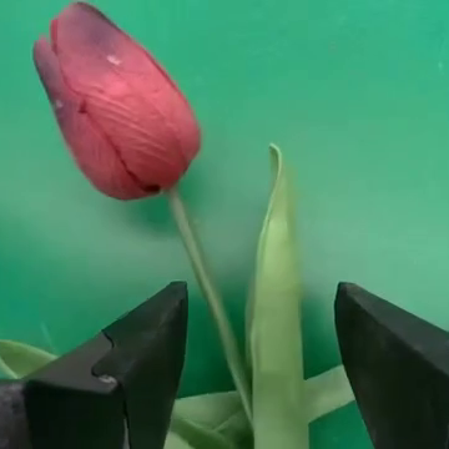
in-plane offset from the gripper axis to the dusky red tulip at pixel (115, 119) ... Left: 1 inch / up: 2 inches
